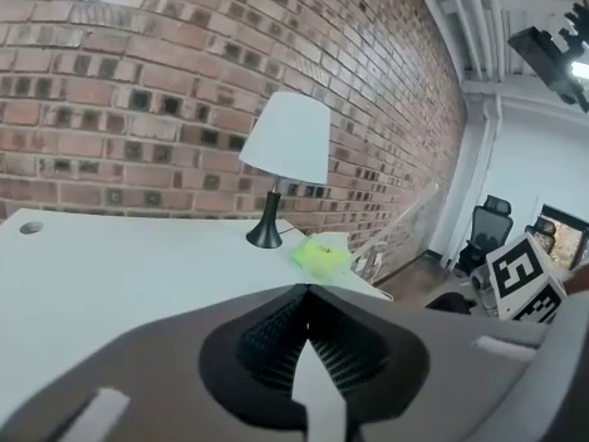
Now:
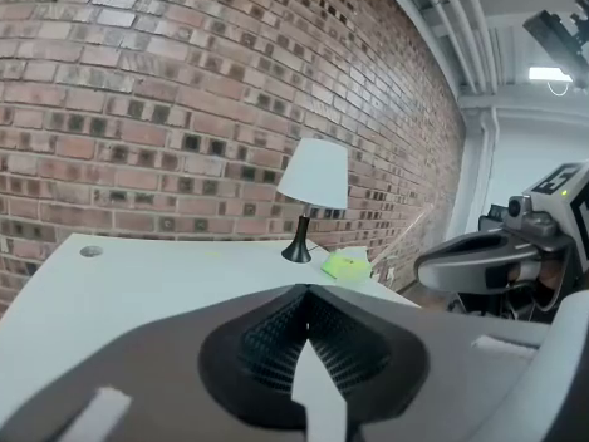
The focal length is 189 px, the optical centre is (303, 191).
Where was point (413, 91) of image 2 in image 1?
[416, 63]
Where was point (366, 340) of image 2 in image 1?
on the gripper
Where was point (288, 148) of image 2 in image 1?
[259, 109]
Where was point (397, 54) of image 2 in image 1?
[400, 21]
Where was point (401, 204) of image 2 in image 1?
[394, 186]
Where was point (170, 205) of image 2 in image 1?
[116, 174]
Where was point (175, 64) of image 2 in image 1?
[129, 12]
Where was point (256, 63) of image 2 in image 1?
[226, 9]
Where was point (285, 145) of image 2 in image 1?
[257, 105]
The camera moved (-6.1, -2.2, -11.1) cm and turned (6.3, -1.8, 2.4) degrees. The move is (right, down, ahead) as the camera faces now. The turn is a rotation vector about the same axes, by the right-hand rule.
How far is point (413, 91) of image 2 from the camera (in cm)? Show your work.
Match in image 1: (416, 63)
Lens distortion: too large to triangulate
Estimated depth ≈ 116.7 cm
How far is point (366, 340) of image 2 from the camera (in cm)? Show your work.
Match in image 1: it moves with the camera, so can't triangulate
Estimated depth ≈ 5.6 cm
